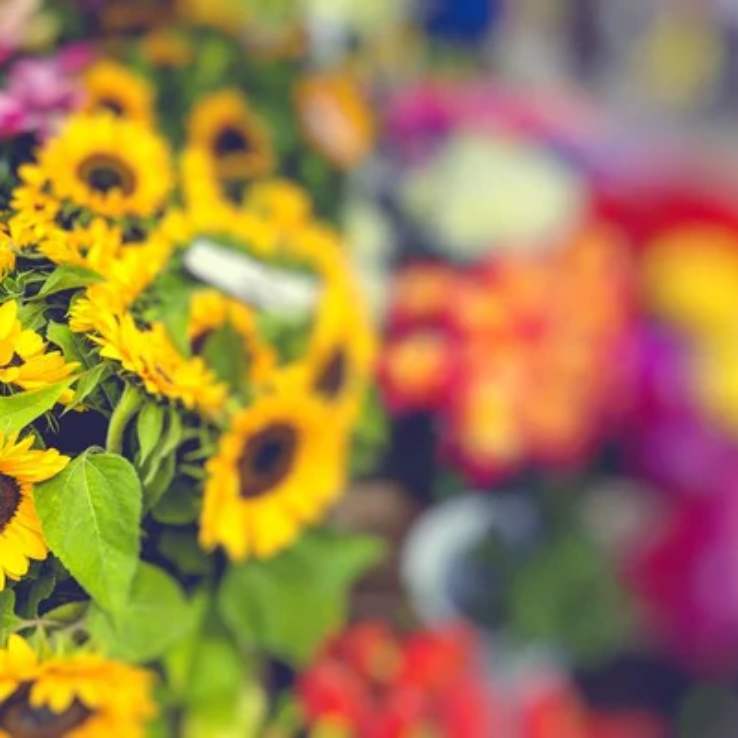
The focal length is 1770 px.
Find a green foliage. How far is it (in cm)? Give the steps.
Pixel: (95, 524)
Opposite edges: (82, 454), (113, 615)
Size in pixels = √((113 - 82)² + (615 - 454)²) = 164 px
Physical size ≈ 10.2 cm
Depth = focal length × physical size / size in pixels = 1770 × 10.2 / 164 = 110.1 cm
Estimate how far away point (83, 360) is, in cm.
111.0
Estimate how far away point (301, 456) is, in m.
1.348
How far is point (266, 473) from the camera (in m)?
1.312
